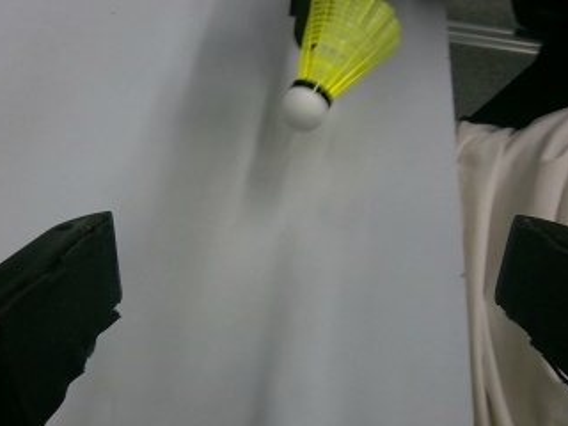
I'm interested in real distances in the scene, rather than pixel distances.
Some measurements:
Distance (point (x=86, y=201), point (x=508, y=183)): 33 centimeters
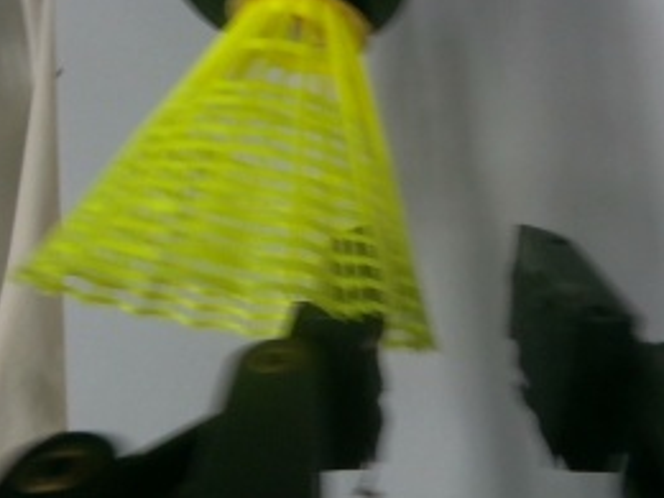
Distance (point (x=427, y=162), point (x=586, y=297)): 12 centimeters
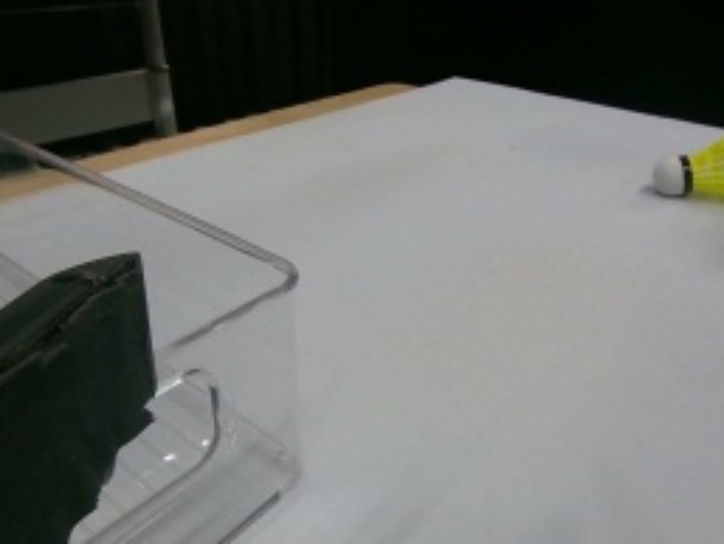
Distance (point (x=173, y=257), point (x=446, y=359)): 12 centimeters
